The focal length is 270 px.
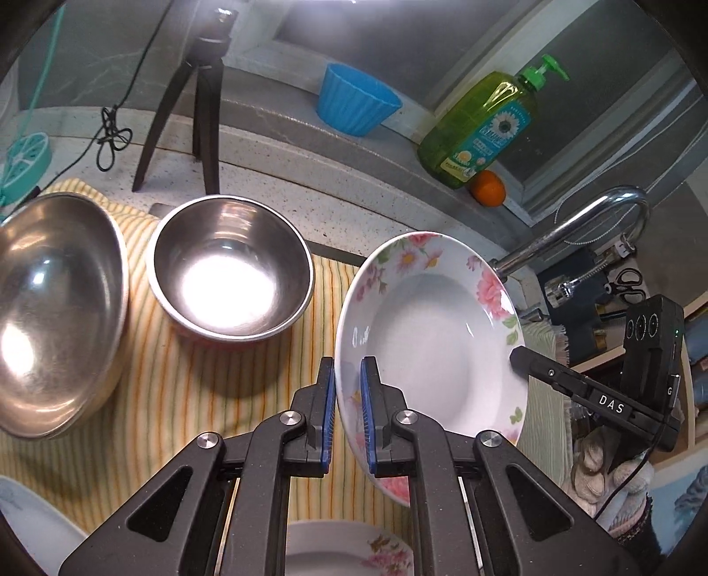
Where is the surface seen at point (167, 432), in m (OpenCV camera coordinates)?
(-0.118, 0.089, 0.129)

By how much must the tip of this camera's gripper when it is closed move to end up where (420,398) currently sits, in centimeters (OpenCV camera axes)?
(4.4, 3.1, 2.8)

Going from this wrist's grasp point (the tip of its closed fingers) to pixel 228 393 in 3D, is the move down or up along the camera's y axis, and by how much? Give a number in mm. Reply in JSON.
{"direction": "down", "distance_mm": 33}

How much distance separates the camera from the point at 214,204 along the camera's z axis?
0.166 m

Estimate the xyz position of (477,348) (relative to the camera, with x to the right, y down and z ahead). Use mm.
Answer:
(98, 41, 191)

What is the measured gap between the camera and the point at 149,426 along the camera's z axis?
124 millimetres

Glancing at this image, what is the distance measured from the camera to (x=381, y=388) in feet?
0.312

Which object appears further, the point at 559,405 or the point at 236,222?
the point at 559,405

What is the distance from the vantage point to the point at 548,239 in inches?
9.50

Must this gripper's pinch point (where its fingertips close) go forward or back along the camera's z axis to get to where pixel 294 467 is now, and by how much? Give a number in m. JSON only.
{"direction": "back", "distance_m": 0.066}

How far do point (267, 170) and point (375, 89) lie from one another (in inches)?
7.48

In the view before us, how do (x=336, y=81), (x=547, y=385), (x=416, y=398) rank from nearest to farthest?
(x=416, y=398) → (x=336, y=81) → (x=547, y=385)

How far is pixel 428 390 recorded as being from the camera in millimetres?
163

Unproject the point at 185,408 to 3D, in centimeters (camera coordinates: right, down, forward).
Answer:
(-10.8, 7.5, 14.3)

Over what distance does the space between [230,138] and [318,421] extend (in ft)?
1.044

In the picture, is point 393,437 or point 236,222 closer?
point 393,437

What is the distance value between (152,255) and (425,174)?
35.6 cm

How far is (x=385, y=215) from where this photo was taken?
15.49 inches

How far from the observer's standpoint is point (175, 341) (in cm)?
15.9

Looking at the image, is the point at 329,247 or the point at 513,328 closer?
the point at 513,328

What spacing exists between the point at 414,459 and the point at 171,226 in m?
0.176

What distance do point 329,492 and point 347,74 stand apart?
458mm

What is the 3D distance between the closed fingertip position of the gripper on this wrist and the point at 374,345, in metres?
0.024

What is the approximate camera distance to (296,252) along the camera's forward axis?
0.189m

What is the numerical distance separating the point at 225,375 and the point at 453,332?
164mm

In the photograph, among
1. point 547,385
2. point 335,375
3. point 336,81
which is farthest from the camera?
point 547,385

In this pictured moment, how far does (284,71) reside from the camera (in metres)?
0.283
